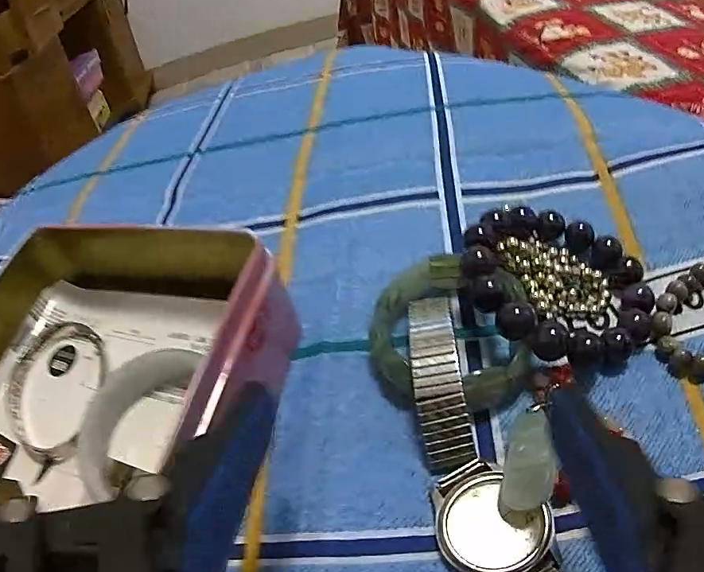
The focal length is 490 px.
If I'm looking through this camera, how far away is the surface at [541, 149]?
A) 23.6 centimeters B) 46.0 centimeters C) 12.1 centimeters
A
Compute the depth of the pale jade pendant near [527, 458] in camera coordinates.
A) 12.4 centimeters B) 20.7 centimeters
A
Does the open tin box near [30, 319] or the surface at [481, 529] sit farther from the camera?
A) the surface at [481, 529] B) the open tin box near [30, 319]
B
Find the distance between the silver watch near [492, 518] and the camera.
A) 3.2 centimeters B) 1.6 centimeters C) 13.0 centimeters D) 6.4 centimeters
C
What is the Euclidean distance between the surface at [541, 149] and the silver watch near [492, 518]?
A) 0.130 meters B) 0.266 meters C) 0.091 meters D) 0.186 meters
D
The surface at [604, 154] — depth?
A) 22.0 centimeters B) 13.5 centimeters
A
